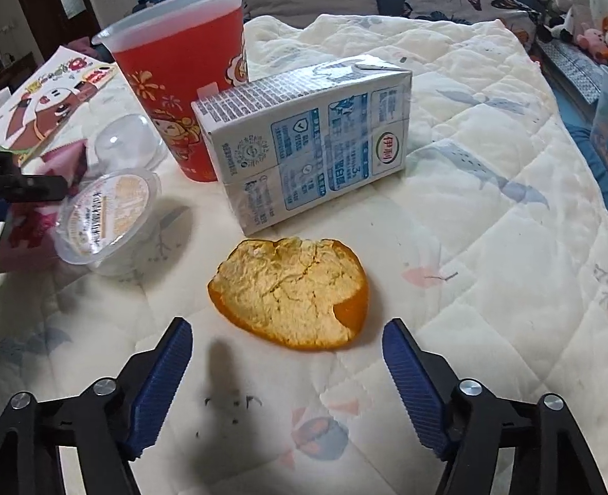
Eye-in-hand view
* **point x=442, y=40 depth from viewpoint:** 0.303 m.
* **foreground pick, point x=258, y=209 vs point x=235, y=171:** Point x=235, y=171.
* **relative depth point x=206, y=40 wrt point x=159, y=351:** 0.035 m.
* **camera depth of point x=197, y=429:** 0.111 m.
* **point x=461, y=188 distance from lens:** 0.171 m.
